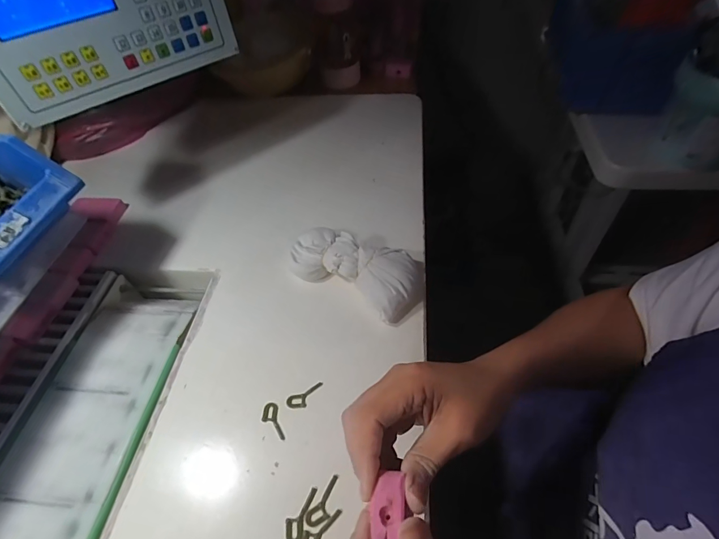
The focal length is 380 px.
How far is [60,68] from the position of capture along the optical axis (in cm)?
37.6

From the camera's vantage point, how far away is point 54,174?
37.3 centimetres

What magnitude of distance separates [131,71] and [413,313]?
0.41m

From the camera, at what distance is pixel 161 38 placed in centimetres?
42.0

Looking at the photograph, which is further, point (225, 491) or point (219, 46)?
point (225, 491)

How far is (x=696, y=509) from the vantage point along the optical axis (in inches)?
8.56

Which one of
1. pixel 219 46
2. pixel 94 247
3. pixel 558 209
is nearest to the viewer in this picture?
pixel 219 46

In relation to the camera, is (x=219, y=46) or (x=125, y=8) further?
(x=219, y=46)

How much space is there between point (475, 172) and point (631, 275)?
0.53 metres

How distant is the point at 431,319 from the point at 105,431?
3.569ft

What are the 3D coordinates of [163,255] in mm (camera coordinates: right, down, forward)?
(-261, -18, 510)

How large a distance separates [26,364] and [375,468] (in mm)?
415

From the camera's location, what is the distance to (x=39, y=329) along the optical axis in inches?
17.13

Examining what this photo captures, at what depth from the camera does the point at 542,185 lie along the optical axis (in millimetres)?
1139

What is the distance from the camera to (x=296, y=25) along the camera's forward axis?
824 mm

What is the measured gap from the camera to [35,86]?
37.0cm

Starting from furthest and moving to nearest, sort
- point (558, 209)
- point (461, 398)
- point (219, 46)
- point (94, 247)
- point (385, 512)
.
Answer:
point (558, 209) > point (94, 247) > point (219, 46) > point (461, 398) > point (385, 512)

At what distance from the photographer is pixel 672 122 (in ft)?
1.61

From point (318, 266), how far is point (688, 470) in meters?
0.35

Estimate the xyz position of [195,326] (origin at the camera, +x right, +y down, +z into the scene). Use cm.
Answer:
(-18.6, 6.5, 43.4)

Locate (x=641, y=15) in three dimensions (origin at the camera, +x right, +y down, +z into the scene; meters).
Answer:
(0.400, -0.360, 0.542)

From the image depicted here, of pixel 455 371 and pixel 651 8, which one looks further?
pixel 651 8

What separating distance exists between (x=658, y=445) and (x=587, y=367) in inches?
4.18
